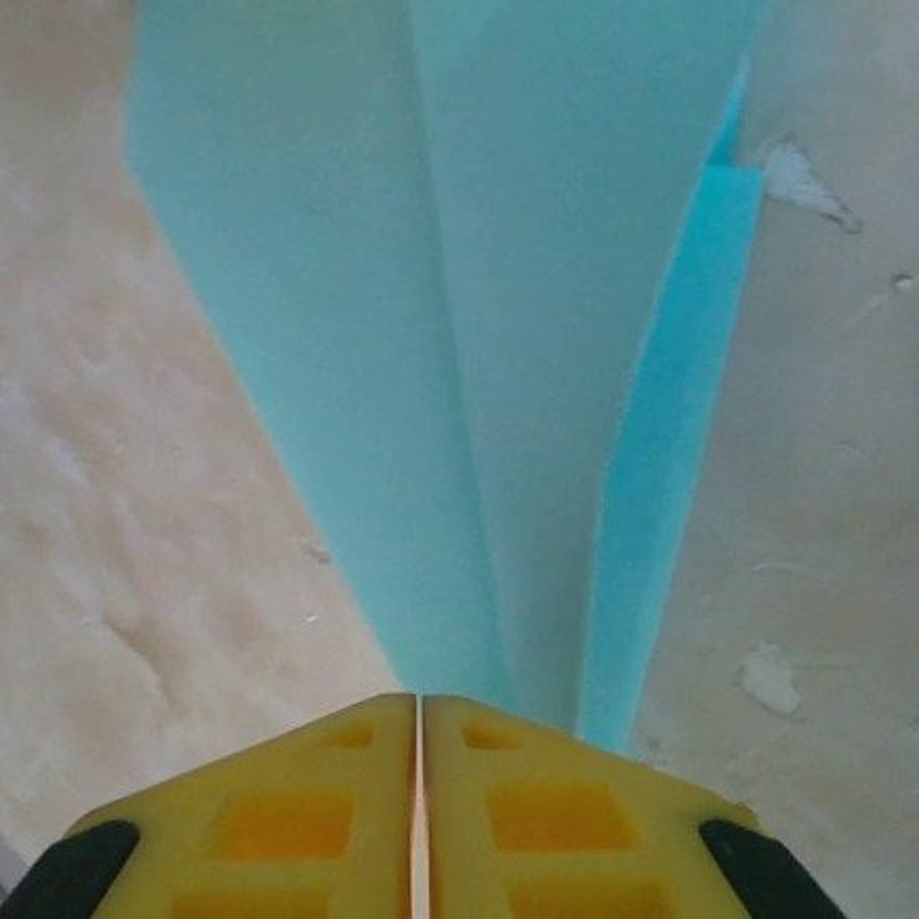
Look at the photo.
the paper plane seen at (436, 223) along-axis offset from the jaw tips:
4.3 centimeters
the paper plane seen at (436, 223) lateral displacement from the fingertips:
0.2 centimeters to the right
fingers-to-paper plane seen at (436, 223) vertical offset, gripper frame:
4.8 centimeters up
